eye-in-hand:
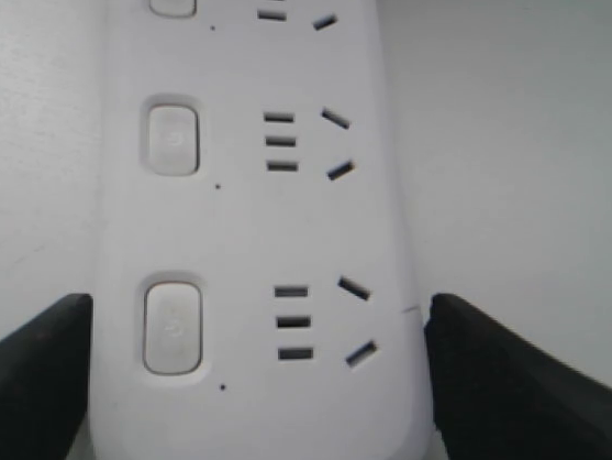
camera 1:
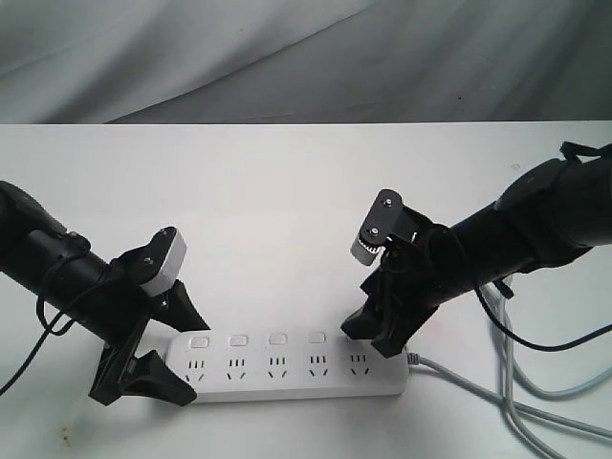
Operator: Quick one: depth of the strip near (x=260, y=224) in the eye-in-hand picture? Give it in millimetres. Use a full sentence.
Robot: Looking through the camera, the strip near (x=260, y=224) in the eye-in-hand picture is about 117 mm away.
